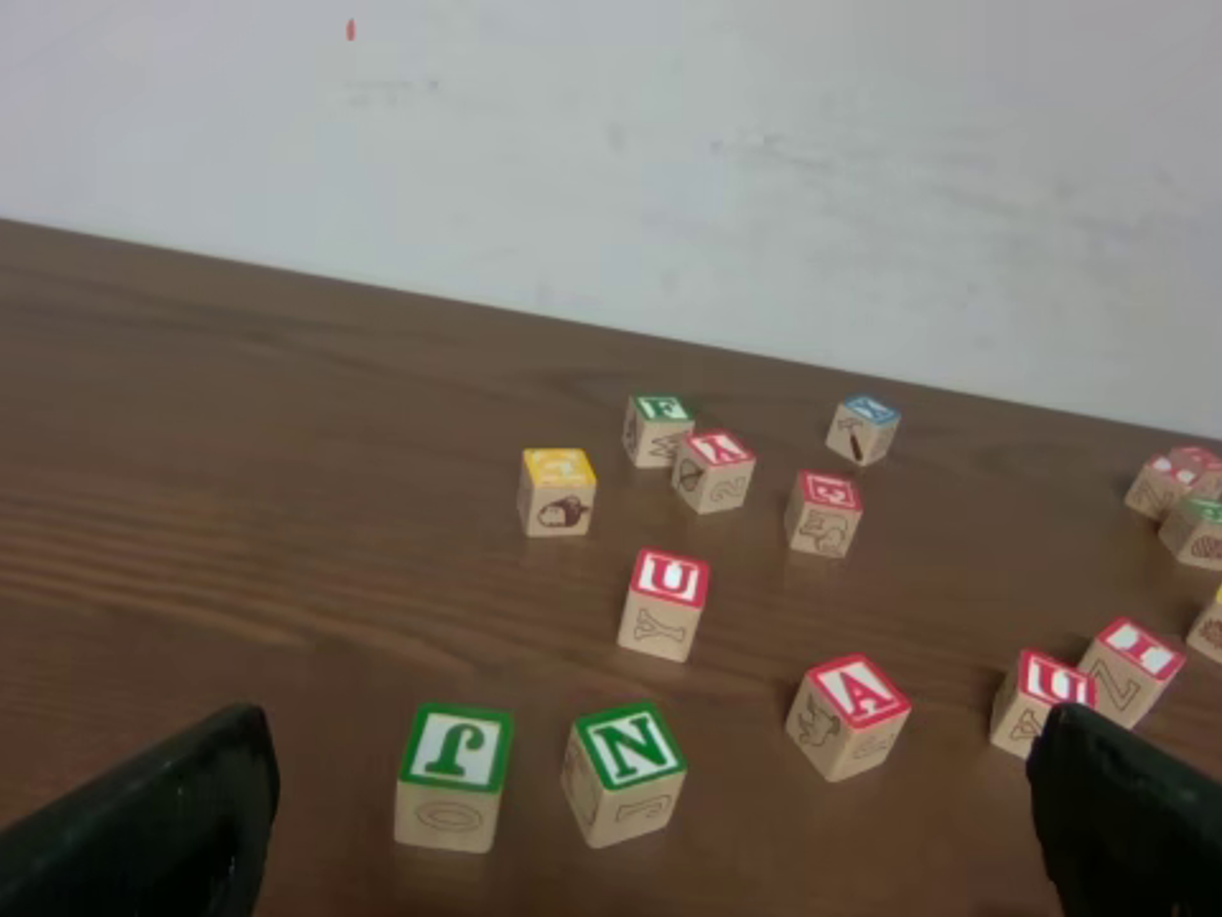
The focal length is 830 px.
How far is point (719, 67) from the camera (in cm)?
52.6
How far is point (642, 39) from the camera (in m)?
0.519
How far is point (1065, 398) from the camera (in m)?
0.642
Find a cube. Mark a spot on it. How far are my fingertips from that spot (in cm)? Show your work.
Where the fingertips would meet: at (638, 752), depth ≈ 9.5 cm
Cube: at (451, 775), depth ≈ 24.0 cm
Ahead = object depth − fingertip depth = 24.0 − 9.5 = 14.5 cm
Right of the fingertips ≈ -5.6 cm
Down from the fingertips ≈ 5.8 cm
Straight-line distance = √(ahead² + right² + down²) = √(14.5² + (-5.6)² + 5.8²) = 16.6 cm
